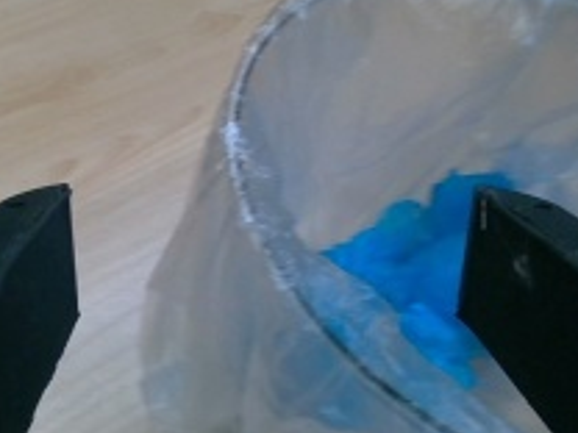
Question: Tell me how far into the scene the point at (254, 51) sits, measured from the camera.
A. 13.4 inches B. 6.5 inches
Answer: B

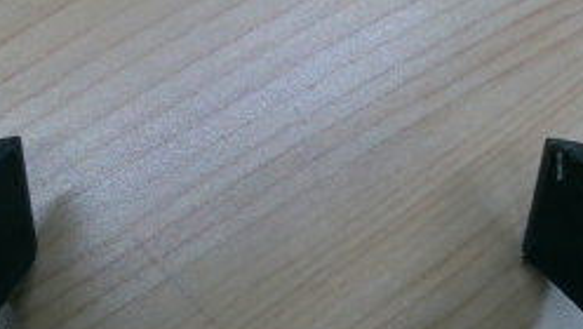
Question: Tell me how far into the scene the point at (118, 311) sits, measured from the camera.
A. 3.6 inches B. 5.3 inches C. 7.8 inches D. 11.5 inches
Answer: A

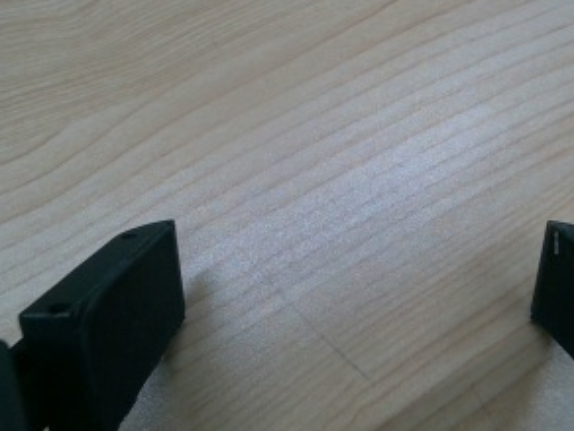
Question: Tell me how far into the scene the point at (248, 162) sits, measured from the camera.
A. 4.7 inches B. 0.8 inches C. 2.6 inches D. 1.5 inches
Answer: A

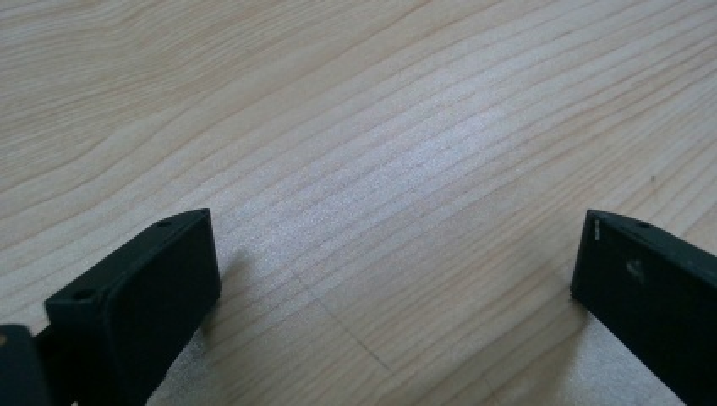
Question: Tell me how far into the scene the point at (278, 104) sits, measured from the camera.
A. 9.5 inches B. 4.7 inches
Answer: B

